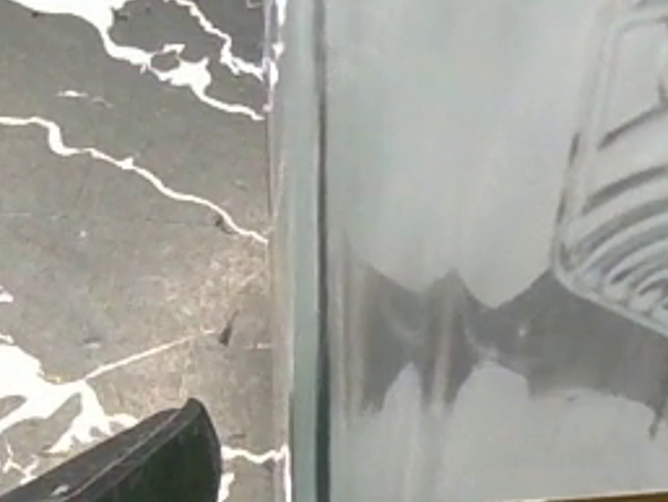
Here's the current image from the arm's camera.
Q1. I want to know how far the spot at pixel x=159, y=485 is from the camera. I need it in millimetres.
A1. 133

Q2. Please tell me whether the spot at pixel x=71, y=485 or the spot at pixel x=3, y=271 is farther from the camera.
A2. spot at pixel x=3, y=271

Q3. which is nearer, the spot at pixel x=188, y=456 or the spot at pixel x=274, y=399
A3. spot at pixel x=188, y=456

